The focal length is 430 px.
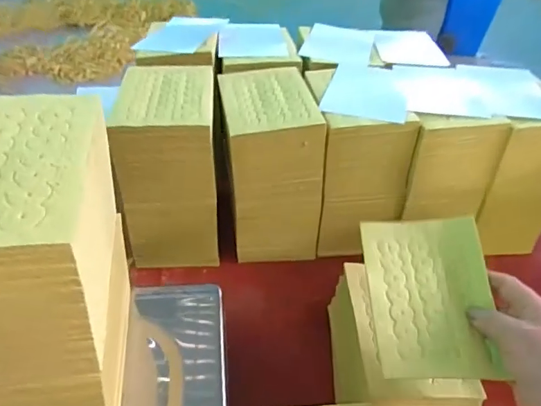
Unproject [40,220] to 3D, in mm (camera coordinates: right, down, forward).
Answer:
(-121, 9, 229)

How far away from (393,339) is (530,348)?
0.105 metres

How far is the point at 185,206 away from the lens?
57.3 centimetres

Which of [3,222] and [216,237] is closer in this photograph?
[3,222]

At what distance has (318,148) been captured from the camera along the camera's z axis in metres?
0.537

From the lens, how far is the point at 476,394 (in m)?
0.423

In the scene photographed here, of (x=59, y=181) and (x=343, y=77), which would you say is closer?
(x=59, y=181)

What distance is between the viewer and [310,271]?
0.616m

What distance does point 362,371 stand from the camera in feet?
1.405

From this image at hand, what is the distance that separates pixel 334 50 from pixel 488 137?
282 mm

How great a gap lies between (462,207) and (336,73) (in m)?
0.265

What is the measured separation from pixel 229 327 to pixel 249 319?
0.028 metres

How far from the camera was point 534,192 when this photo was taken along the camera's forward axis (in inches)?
24.21

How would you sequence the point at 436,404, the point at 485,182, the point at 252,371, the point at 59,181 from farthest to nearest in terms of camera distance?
the point at 485,182
the point at 252,371
the point at 436,404
the point at 59,181

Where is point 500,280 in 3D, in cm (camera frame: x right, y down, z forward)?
(21.3, 7.2, 40.2)

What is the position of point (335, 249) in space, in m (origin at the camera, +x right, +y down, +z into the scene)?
(0.099, 0.070, 0.658)

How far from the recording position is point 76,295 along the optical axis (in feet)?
0.788

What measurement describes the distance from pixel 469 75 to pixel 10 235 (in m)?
0.655

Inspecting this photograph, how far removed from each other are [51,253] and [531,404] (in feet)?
1.157

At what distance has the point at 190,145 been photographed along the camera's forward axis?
516 mm

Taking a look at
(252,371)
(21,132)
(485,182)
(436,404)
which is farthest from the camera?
(485,182)

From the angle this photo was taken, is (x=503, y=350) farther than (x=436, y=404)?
No

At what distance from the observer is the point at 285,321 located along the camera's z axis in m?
0.572
